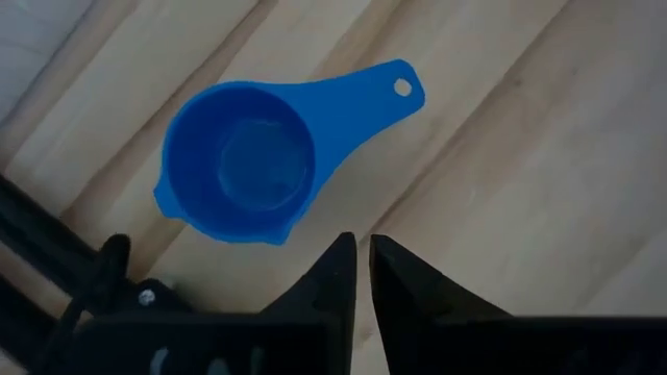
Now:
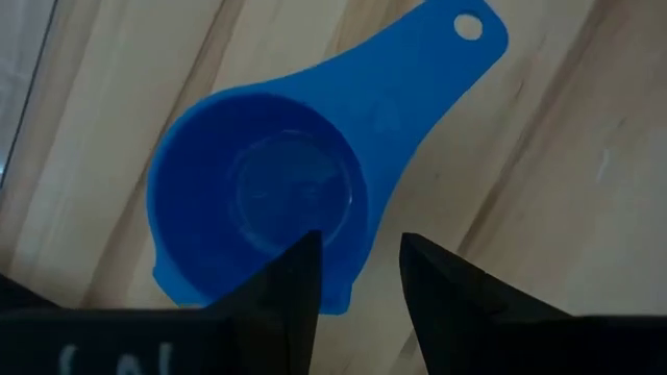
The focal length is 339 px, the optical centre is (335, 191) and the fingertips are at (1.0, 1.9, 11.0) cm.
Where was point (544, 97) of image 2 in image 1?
[446, 144]
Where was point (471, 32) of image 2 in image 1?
[403, 91]
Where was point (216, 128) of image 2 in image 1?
[223, 105]
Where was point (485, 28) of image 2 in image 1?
[412, 91]
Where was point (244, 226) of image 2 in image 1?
[222, 178]
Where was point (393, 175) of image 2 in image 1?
[332, 167]
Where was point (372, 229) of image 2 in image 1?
[312, 195]
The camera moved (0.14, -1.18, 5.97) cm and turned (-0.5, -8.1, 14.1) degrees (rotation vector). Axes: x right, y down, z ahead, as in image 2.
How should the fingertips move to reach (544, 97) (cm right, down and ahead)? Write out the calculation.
Match in image 1: (446, 144)
Lens distortion: small
With the camera's turn undone = (446, 144) rotated by (0.5, 8.1, -14.1) degrees = (485, 105)
Disparity in x = 485 - 544 = -59 px
Pixels from centre = 485 - 335 = 150 px
Depth = (focal length * move right - pixels from centre * move ahead) / disparity = (339 * 0.14 - 150 * 5.97) / (-59) = (47.46 - 895.5) / (-59) = -848.04 / (-59) = 14.4 cm
Right of the camera = (x - centre x) * depth / focal length = (544 - 335) * 14.4 / 339 = 8.9 cm
Down from the camera = (y - centre y) * depth / focal length = (97 - 191) * 14.4 / 339 = -4.0 cm
From the fingertips = (right, down, depth) - fingertips = (8.9, -4.0, 14.4) - (1.0, 1.9, 11.0) = (7.9, -5.9, 3.4) cm
If I closed now, would that point be between the fingertips? no
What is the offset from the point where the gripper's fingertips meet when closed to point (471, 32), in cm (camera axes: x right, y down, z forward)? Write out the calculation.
Match in image 1: (403, 91)
Lens distortion: small
With the camera's turn undone = (403, 91) rotated by (0.5, 8.1, -14.1) degrees = (426, 64)
Disparity in x = 426 - 471 = -45 px
Pixels from centre = 426 - 335 = 91 px
Depth = (focal length * move right - pixels from centre * move ahead) / disparity = (339 * 0.14 - 91 * 5.97) / (-45) = (47.46 - 543.27) / (-45) = -495.81 / (-45) = 11.0 cm
Right of the camera = (x - centre x) * depth / focal length = (471 - 335) * 11.0 / 339 = 4.4 cm
Down from the camera = (y - centre y) * depth / focal length = (32 - 191) * 11.0 / 339 = -5.2 cm
From the fingertips = (right, down, depth) - fingertips = (4.4, -5.2, 11.0) - (1.0, 1.9, 11.0) = (3.4, -7.1, 0.0) cm
If I closed now, would that point be between the fingertips? no
